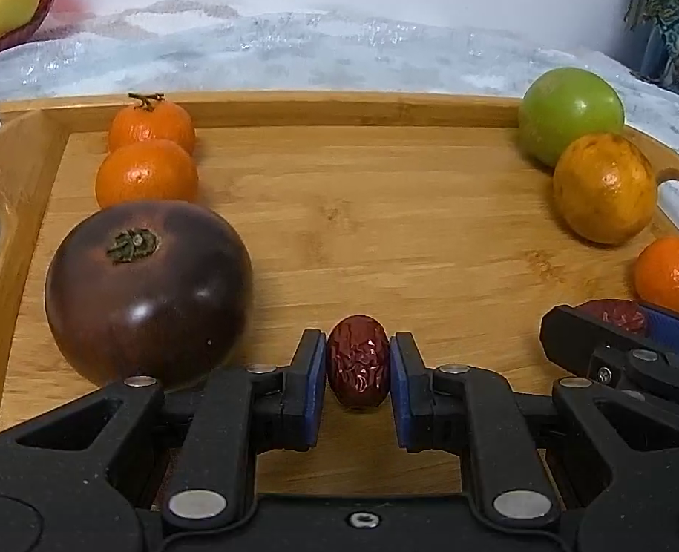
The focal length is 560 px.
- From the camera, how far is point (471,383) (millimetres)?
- 100 millimetres
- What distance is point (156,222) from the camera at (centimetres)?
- 15.3 centimetres
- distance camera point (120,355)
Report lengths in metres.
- 0.140 metres
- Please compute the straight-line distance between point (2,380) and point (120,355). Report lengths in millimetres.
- 57 millimetres
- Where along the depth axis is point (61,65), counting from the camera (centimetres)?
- 32.1 centimetres
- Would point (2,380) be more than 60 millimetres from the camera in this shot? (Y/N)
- Y
